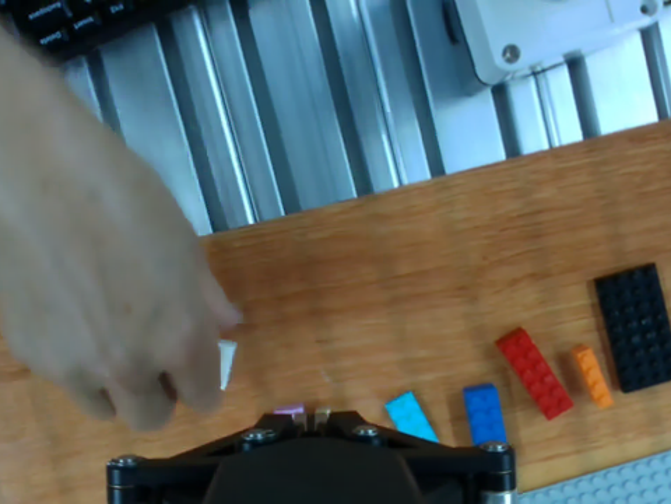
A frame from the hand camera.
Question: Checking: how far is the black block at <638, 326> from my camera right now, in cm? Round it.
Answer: 33 centimeters

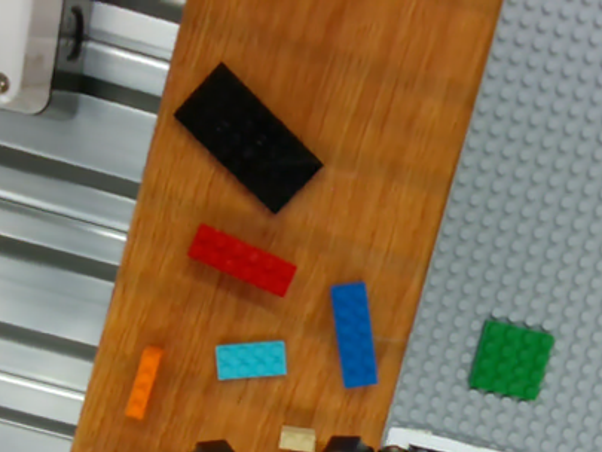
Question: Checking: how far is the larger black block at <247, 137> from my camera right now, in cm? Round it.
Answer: 30 centimeters

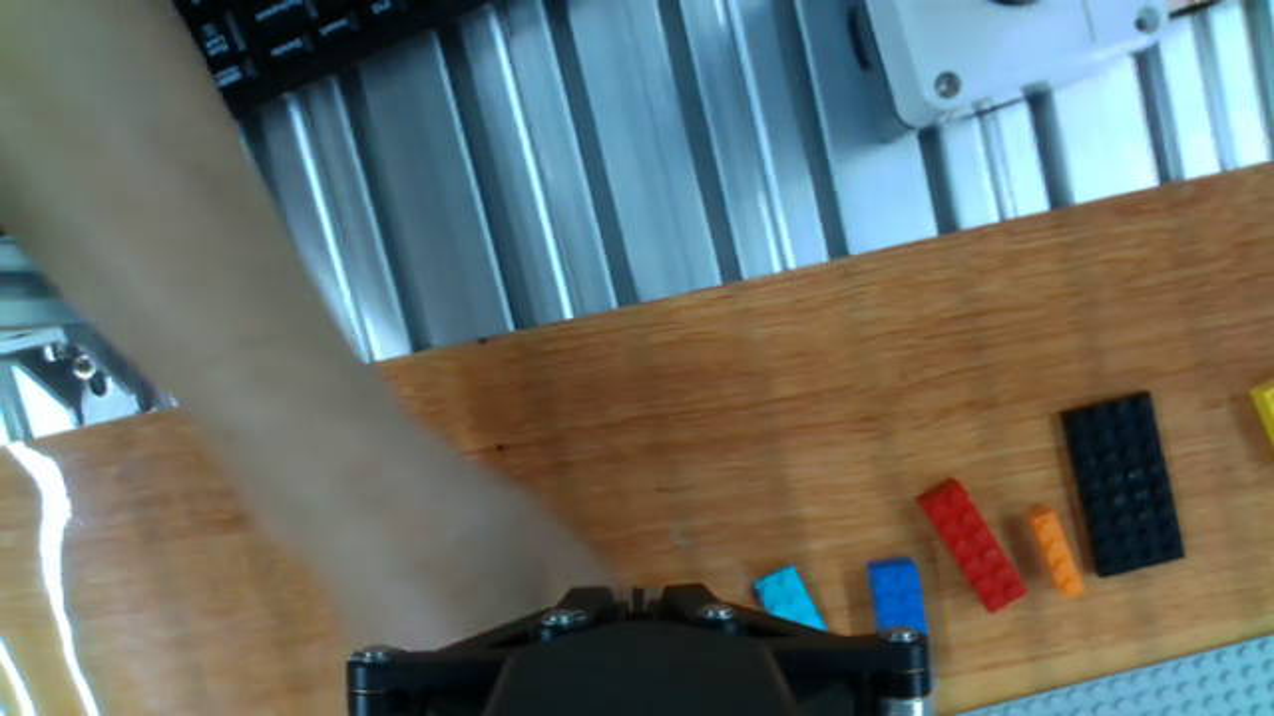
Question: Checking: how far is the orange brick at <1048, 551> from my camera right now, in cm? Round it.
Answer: 33 centimeters

